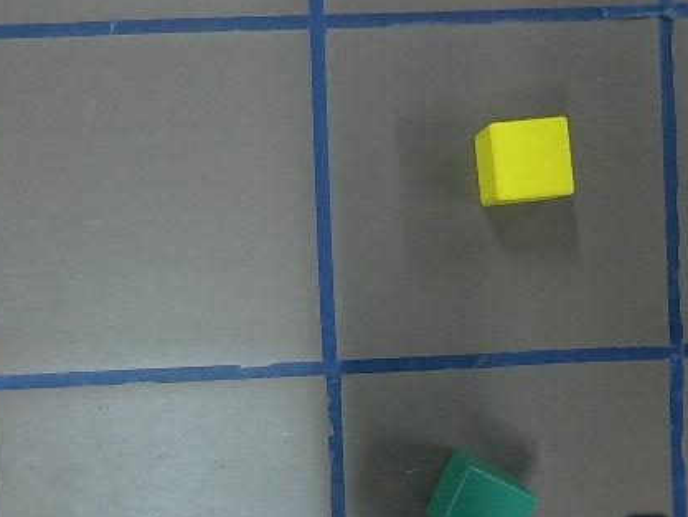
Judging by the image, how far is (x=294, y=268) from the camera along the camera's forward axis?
0.526 meters

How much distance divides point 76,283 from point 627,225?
0.383 meters

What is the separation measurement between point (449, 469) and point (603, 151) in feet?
0.801

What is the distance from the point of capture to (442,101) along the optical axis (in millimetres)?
532

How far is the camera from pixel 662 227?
0.541m

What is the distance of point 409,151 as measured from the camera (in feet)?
1.741

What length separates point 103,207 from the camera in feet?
1.701

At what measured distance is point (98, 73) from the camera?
0.519 metres

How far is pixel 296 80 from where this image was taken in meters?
0.526

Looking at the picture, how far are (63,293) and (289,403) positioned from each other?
172mm

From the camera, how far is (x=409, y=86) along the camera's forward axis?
1.742 feet

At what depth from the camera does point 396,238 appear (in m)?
0.530

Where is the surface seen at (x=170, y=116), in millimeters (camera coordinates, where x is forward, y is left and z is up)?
(521, 119, 97)

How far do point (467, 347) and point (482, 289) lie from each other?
41mm

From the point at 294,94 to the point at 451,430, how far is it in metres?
0.256

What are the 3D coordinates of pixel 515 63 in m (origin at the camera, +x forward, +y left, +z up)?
(0.535, -0.119, 0.135)

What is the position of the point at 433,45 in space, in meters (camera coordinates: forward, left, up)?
(0.532, -0.061, 0.147)

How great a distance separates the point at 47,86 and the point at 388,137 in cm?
23.6
